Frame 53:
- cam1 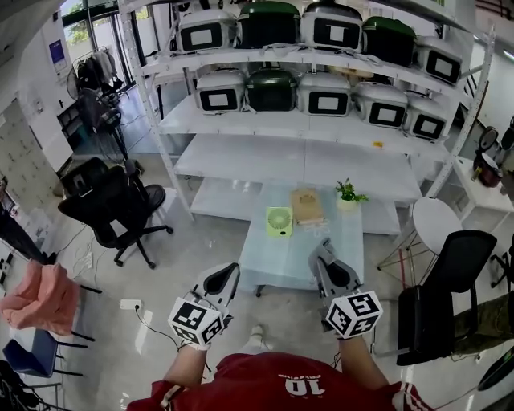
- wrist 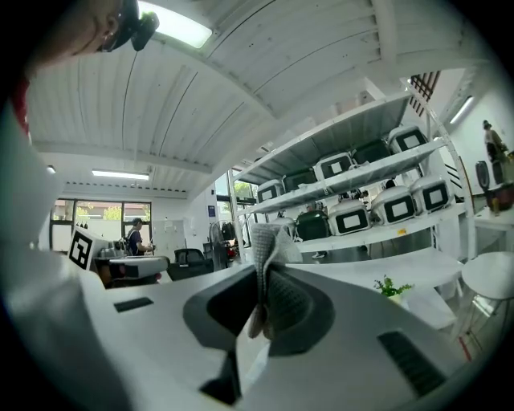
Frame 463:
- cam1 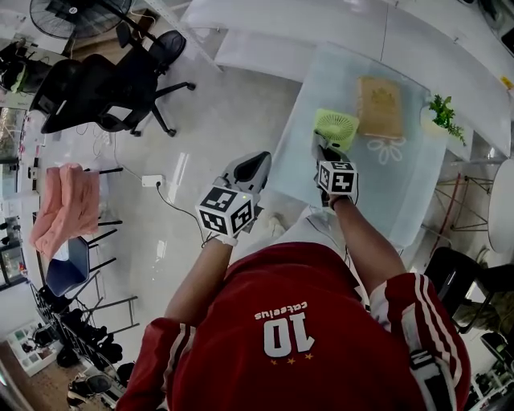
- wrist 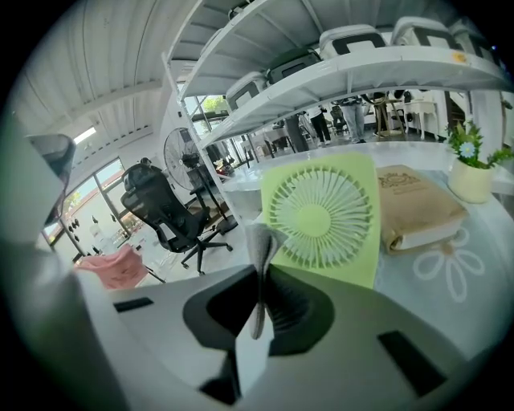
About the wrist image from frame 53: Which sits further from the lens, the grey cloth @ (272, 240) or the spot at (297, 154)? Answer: The more distant is the spot at (297, 154).
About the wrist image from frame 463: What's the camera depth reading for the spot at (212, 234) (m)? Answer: The depth is 1.5m.
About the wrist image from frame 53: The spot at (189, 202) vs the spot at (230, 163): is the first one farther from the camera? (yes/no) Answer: Yes
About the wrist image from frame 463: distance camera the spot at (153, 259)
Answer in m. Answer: Looks like 1.7m.
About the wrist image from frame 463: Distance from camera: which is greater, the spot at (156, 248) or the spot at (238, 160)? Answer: The spot at (238, 160) is deeper.
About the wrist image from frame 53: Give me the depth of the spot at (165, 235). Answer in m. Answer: Roughly 2.8m from the viewpoint.
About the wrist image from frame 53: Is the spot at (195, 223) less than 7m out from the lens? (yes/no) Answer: Yes
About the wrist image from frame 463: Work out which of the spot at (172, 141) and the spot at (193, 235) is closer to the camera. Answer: The closer one is the spot at (193, 235).
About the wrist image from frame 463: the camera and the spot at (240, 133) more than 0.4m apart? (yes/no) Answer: Yes
